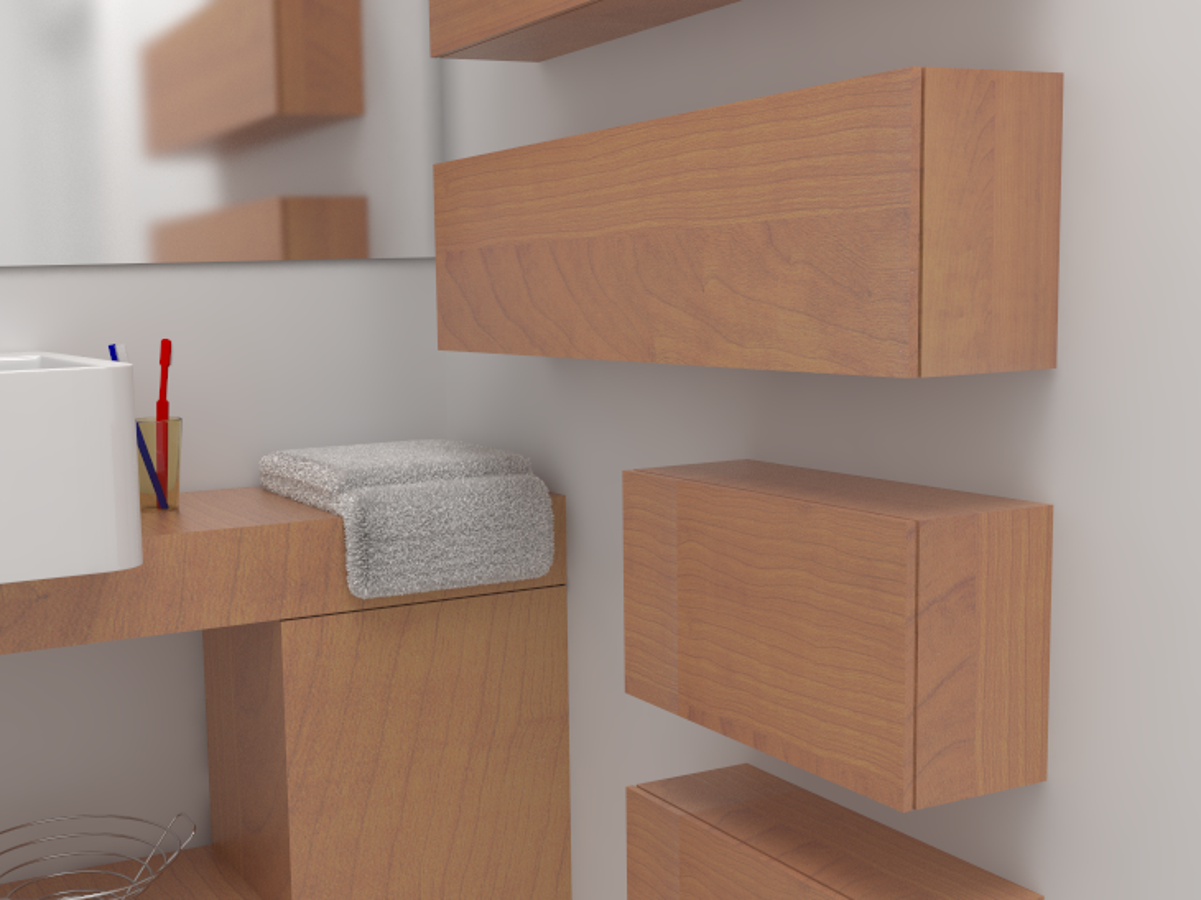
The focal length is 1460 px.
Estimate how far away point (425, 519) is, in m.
1.988
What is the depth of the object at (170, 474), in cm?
196.7
